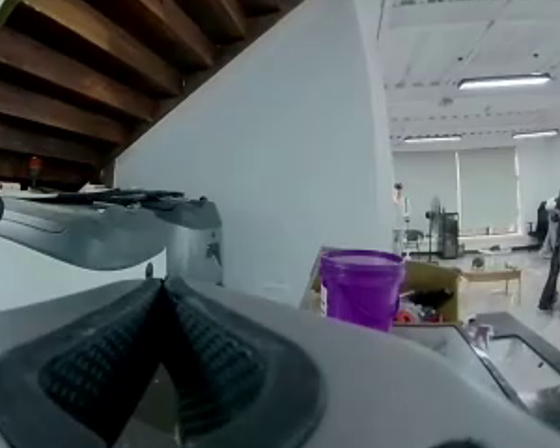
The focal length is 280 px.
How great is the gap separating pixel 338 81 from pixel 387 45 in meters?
1.65

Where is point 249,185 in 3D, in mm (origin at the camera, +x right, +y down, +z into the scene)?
(-177, -225, 1708)

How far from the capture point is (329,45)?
5.126 ft

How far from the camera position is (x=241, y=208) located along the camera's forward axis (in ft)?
5.68

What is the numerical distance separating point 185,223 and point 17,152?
45.23 inches

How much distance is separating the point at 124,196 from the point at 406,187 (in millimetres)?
6470

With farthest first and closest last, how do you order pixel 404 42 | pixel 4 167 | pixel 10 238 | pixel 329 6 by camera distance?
pixel 404 42 > pixel 329 6 > pixel 4 167 > pixel 10 238

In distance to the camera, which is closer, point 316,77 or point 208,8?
point 208,8

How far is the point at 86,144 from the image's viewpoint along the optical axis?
1.59 metres

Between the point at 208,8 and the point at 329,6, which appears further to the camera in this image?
the point at 329,6

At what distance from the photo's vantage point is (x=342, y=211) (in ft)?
5.56

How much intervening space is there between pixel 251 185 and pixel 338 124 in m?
0.62

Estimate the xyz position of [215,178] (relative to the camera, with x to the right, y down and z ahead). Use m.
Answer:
(-0.387, -0.275, 1.715)

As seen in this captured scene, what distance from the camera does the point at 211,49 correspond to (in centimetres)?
150.6

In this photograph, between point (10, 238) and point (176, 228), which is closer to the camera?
point (10, 238)

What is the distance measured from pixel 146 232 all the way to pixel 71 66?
1.02 meters

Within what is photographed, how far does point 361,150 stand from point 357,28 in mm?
756

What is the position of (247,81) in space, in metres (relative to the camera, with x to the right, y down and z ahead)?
(-0.160, -0.873, 1.610)

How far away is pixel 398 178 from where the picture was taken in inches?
247.95

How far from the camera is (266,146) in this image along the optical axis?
5.464 ft

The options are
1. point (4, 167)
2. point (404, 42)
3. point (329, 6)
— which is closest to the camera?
point (4, 167)

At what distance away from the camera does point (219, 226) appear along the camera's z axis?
1.48 m

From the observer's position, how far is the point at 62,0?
0.62m
